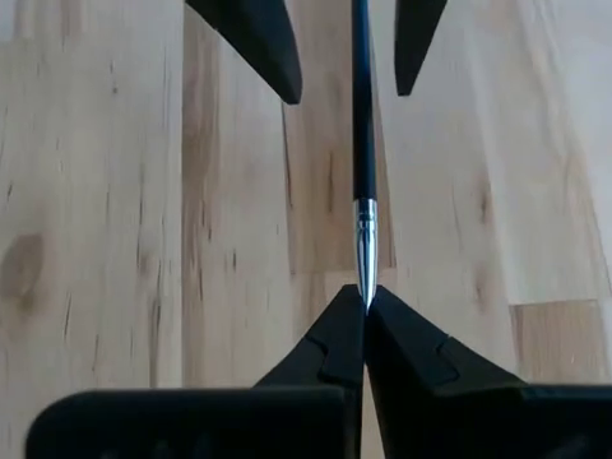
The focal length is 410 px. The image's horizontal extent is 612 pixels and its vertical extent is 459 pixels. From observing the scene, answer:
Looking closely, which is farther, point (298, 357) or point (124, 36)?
point (124, 36)

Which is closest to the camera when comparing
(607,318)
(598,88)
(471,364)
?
(471,364)

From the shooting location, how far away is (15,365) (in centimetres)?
16.6

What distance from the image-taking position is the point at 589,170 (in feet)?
0.565

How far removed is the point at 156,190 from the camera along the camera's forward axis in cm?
18.0

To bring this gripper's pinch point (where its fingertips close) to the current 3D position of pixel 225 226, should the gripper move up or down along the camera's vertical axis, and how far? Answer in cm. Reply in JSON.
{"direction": "up", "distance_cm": 2.0}

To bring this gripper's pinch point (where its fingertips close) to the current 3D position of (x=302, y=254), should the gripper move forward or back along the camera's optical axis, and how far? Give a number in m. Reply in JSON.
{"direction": "forward", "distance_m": 0.062}

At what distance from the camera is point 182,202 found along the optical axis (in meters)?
0.178

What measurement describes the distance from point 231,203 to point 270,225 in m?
0.020

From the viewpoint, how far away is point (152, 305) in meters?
0.169

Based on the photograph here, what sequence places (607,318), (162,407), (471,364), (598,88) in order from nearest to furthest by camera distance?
1. (162,407)
2. (471,364)
3. (607,318)
4. (598,88)

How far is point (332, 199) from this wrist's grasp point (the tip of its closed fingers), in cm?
7.4

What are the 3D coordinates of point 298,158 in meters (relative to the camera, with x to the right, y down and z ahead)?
(-0.003, -0.031, 0.180)

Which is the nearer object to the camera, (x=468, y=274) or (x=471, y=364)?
(x=471, y=364)

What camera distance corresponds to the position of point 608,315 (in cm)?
15.8

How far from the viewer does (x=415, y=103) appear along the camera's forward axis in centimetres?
18.3

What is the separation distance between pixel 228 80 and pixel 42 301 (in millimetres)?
122

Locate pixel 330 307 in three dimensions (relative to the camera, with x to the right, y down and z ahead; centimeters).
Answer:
(0.5, 1.7, 8.8)

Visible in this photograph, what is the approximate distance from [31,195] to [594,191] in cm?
24.3

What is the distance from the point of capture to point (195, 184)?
0.180m

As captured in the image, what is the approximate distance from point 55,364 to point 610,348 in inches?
8.61

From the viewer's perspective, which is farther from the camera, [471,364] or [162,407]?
[471,364]

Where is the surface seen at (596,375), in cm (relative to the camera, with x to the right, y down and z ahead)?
(11.3, 5.7, 15.3)

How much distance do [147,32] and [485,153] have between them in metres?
0.167

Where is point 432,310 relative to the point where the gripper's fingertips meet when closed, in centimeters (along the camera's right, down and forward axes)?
(3.4, 1.4, 5.4)

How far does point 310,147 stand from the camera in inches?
7.13

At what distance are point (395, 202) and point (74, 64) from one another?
0.161 metres
